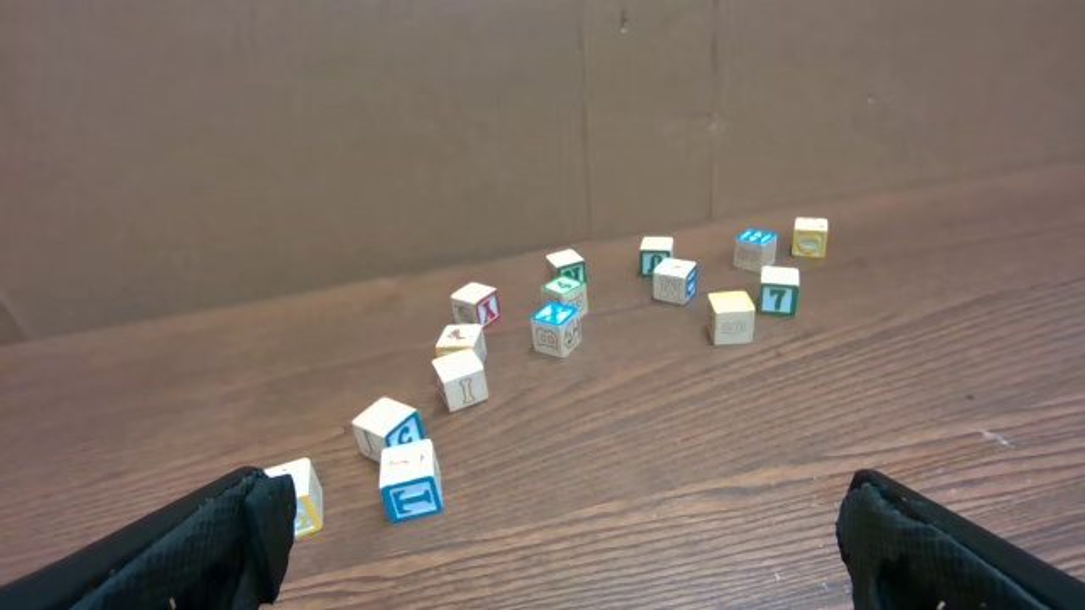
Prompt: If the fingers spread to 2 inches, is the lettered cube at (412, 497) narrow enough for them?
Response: Yes.

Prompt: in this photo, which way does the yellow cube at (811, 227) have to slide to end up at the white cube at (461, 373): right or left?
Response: Left.

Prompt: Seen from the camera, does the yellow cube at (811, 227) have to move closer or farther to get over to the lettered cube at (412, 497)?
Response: Closer.

